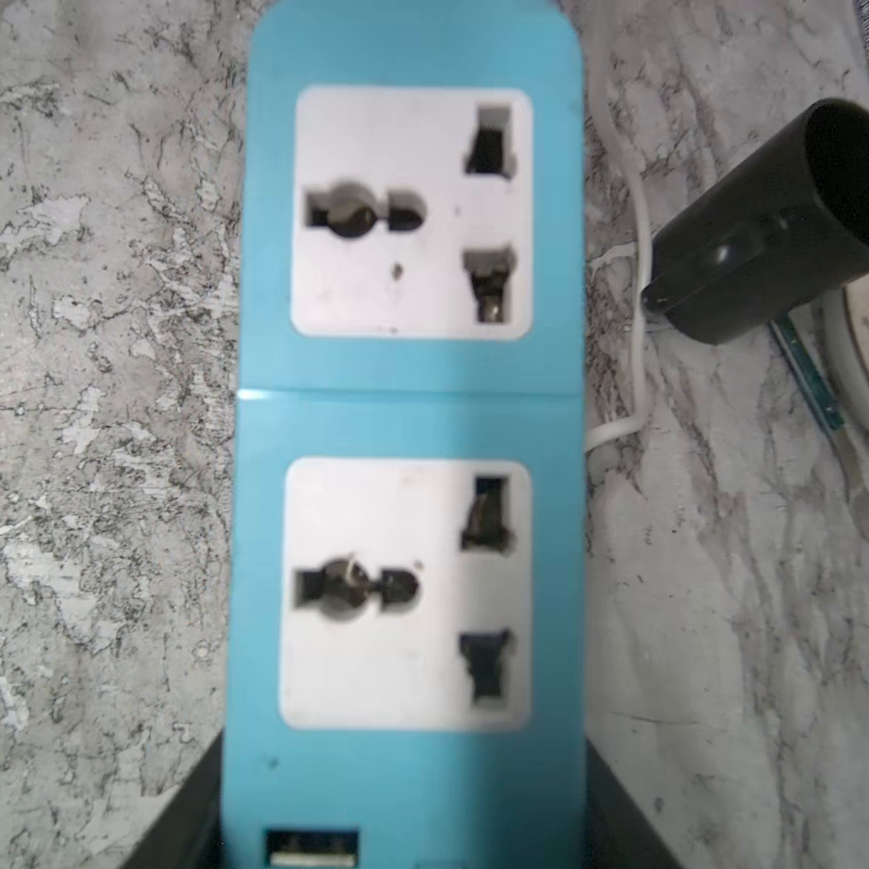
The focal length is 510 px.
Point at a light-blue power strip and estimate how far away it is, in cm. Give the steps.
Pixel: (402, 796)
Edges: (235, 459), (582, 459)
Size in the image = 582 - 235 = 347 px
Physical size ≈ 4.7 cm
Depth = focal length * physical size / size in the image = 510 * 4.7 / 347 = 6.9 cm
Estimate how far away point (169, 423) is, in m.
0.227
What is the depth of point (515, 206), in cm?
7.2
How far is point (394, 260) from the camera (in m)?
0.071
